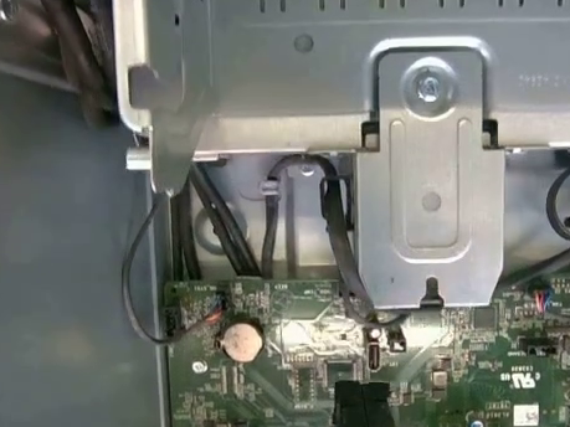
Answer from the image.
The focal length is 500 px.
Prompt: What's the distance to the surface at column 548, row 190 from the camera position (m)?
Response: 0.245m.

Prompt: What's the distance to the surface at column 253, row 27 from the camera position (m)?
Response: 0.156m.

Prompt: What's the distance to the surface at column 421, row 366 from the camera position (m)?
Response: 0.248m.

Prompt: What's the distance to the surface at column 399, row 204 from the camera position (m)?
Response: 0.159m.

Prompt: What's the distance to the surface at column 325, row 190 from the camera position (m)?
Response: 0.183m.

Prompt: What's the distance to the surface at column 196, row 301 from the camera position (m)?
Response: 0.254m.

